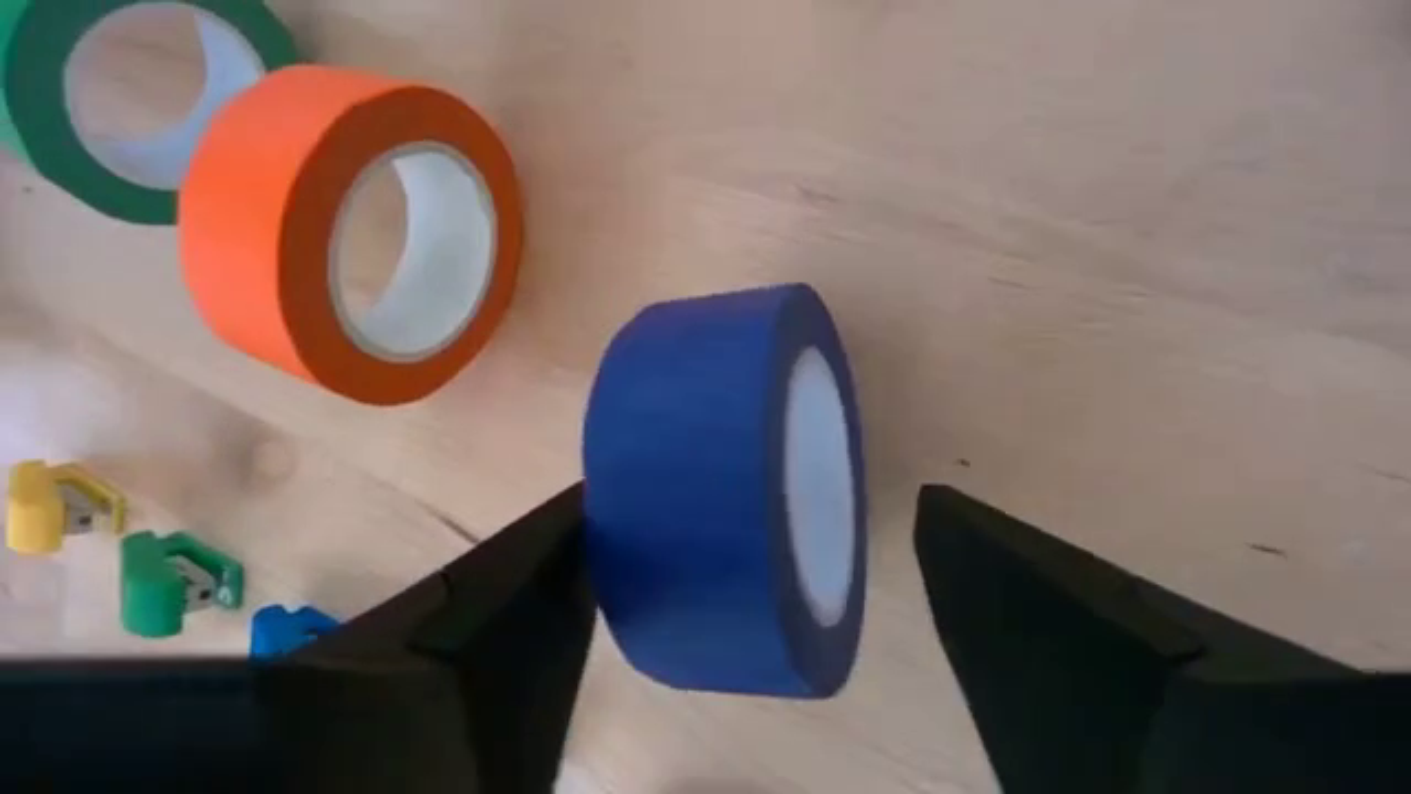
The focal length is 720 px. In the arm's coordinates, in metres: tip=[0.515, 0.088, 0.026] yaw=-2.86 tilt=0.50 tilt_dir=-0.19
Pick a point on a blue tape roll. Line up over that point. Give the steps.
Blue tape roll: at (706, 486)
Where the gripper would land: (770, 518)
Gap right in the image ≈ 0.001 m
Gap up in the image ≈ 0.012 m
Image right, in the arm's axes = (cos(yaw), sin(yaw)) = (cos(-2.86), sin(-2.86)) = (-0.961, -0.278)
Image up, in the arm's axes = (-sin(yaw), cos(yaw)) = (0.278, -0.961)
Move = gap right * image right + gap up * image up = 0.001 * (-0.961, -0.278) + 0.012 * (0.278, -0.961) = (0.002, -0.012) m
Goal = tip + move = (0.515, 0.088) + (0.002, -0.012) = (0.517, 0.076) m
Length of the move = sqrt(0.002^2 + (-0.012)^2) = 0.012 m
Lined up before moving (within 0.02 m)? 0.012 < 0.02, so yes
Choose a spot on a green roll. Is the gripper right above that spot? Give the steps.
Green roll: at (111, 89)
Where the gripper would land: (770, 518)
Gap right in the image ≈ -0.157 m
Gap up in the image ≈ 0.081 m
Image right, in the arm's axes = (cos(yaw), sin(yaw)) = (cos(-2.86), sin(-2.86)) = (-0.961, -0.278)
Image up, in the arm's axes = (-sin(yaw), cos(yaw)) = (0.278, -0.961)
Move = gap right * image right + gap up * image up = -0.157 * (-0.961, -0.278) + 0.081 * (0.278, -0.961) = (0.173, -0.034) m
Goal = tip + move = (0.515, 0.088) + (0.173, -0.034) = (0.688, 0.054) m
Length of the move = sqrt(0.173^2 + (-0.034)^2) = 0.176 m
Lined up (within 0.02 m)? 0.176 >= 0.02, so no
